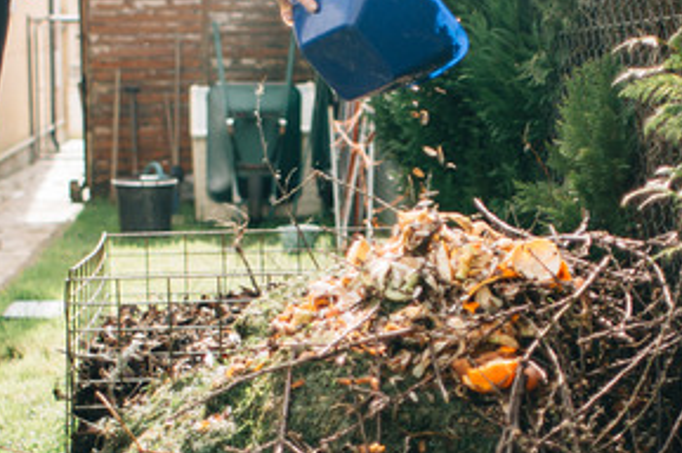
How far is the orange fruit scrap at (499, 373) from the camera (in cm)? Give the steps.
Edges: (457, 376), (540, 368)
True span ≈ 18.7 cm
Span in the image = √((540 - 457)² + (376 - 368)²) = 83 px
Focal length ≈ 1060 px
Distance from the camera = focal length × true span / span in the image = 1060 × 18.7 / 83 = 238.8 cm
